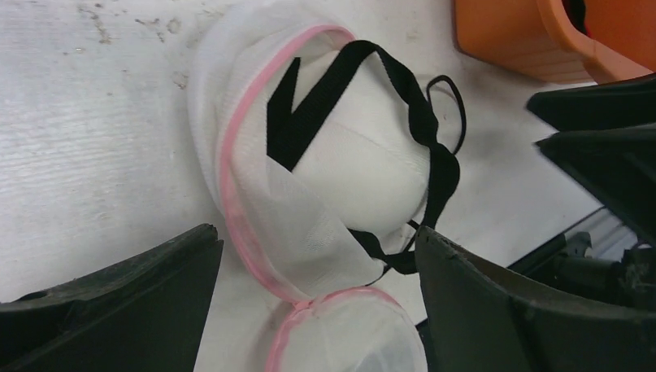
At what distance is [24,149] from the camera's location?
17.0cm

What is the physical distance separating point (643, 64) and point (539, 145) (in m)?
0.334

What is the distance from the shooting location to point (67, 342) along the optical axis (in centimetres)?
6.2

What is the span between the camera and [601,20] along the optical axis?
0.431 metres

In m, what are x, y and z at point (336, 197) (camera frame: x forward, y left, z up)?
(0.213, -0.005, -0.007)

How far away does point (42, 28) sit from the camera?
0.176 metres

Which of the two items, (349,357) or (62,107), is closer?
(62,107)

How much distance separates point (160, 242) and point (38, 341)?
153 mm

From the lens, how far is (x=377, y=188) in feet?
0.719

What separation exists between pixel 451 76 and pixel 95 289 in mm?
350

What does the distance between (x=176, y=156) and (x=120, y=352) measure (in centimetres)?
14.8

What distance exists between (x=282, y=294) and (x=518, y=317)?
16.7 cm

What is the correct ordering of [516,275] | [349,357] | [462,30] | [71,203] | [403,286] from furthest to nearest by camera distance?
[462,30]
[403,286]
[349,357]
[71,203]
[516,275]

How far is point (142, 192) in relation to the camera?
197 mm

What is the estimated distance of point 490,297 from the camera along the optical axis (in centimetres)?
7.7

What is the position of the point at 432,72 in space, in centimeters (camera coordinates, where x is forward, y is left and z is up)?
(33.6, -9.9, 10.8)

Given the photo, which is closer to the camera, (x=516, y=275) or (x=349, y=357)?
(x=516, y=275)

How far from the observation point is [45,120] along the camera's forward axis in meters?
0.175

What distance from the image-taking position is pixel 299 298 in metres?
0.221

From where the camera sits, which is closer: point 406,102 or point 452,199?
point 406,102

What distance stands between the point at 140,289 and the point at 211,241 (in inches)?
1.97

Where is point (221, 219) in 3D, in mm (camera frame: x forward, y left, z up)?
(221, 67, -21)

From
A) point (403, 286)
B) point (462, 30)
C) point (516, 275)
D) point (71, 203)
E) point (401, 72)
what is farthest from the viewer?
point (462, 30)
